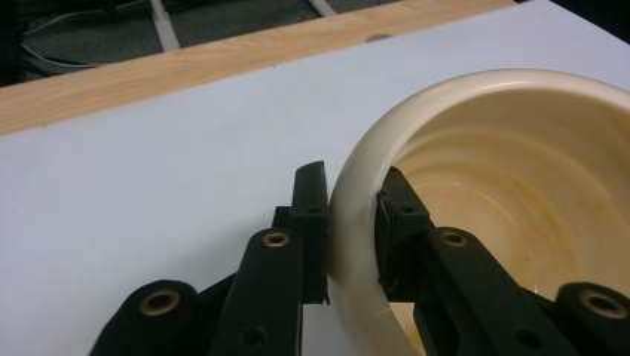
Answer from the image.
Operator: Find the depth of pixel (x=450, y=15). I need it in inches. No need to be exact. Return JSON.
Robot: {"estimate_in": 17}
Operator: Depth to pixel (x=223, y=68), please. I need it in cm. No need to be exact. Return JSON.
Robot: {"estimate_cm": 35}
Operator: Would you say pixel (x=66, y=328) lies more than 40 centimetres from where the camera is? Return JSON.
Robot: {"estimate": false}
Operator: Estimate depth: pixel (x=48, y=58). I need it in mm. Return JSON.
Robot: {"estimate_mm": 1356}
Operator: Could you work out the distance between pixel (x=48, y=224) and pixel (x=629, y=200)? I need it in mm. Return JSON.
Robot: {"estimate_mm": 305}
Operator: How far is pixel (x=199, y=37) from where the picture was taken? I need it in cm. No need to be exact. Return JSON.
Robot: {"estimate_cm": 148}
